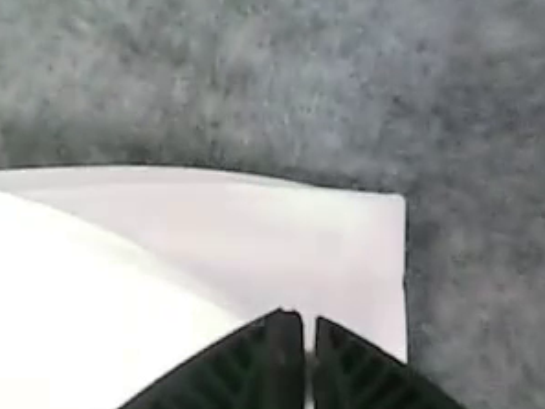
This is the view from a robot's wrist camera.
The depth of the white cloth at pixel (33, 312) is 15.1 centimeters.
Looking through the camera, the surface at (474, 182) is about 14.8 centimeters away.
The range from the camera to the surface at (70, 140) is 15.0 centimeters.
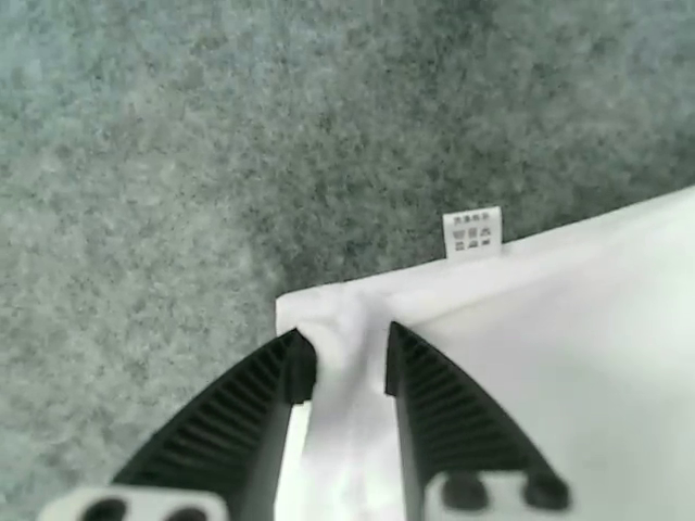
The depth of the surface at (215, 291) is 13.7 centimeters.
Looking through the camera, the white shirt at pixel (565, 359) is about 12.8 centimeters away.
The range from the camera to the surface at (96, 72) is 13.3 centimeters.
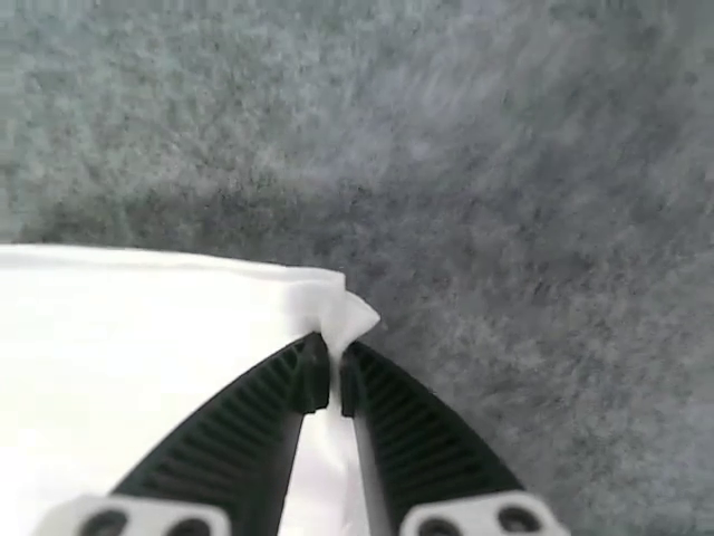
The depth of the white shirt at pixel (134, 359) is 15.1 centimeters.
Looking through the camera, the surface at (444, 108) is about 14.8 centimeters away.
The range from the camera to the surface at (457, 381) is 16.9 centimeters.
